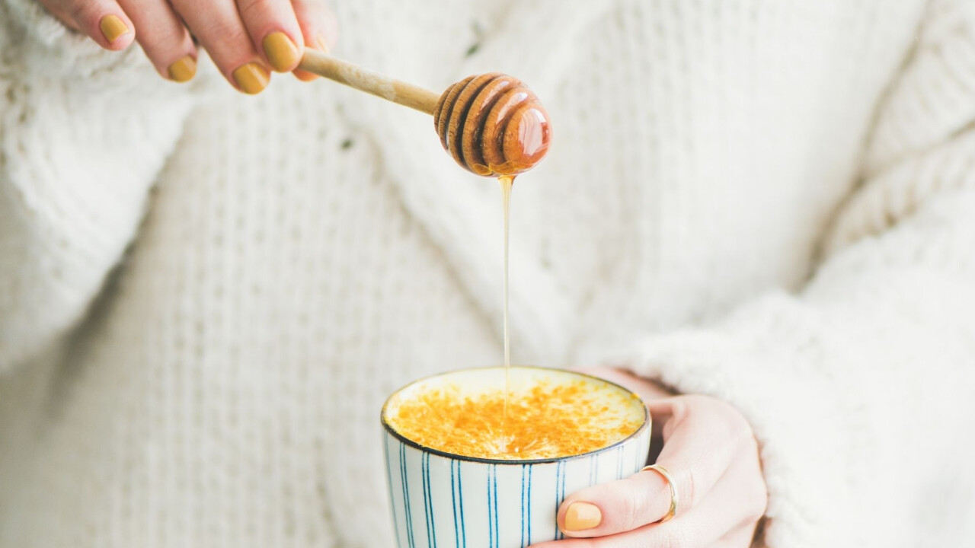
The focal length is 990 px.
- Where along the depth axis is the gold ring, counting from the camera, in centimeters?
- 29.7 cm.
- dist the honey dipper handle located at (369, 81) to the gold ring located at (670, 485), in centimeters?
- 15.3 cm.
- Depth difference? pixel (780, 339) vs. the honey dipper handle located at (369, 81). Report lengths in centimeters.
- 9.9 cm.
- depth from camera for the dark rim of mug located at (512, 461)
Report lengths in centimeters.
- 27.8 cm.
